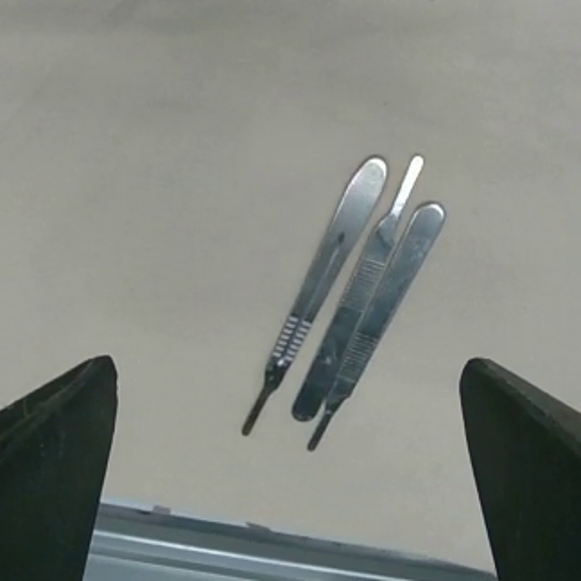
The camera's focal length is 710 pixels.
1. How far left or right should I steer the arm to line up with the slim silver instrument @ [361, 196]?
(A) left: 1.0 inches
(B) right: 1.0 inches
(B)
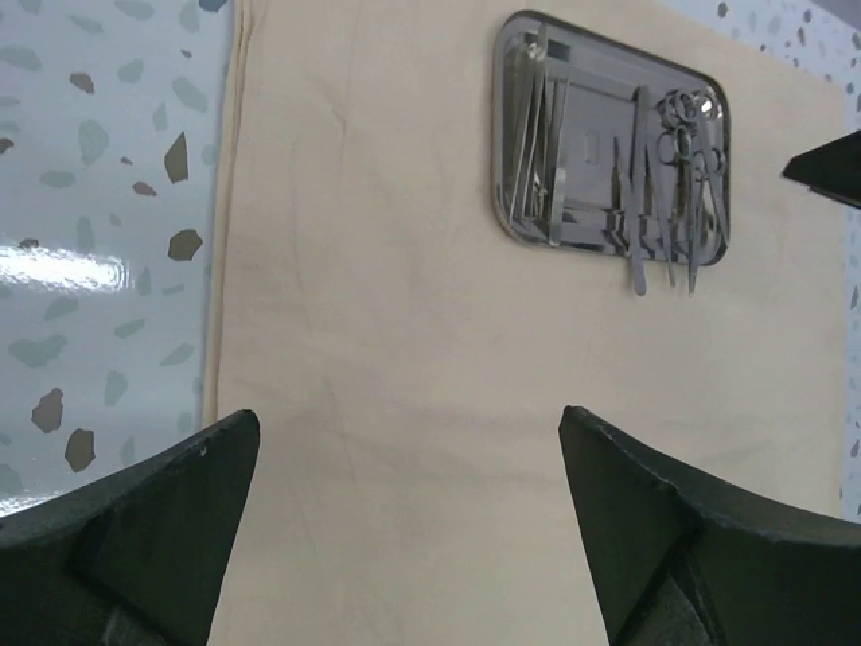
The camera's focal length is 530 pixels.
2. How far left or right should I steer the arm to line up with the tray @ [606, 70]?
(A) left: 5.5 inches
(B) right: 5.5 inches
(B)
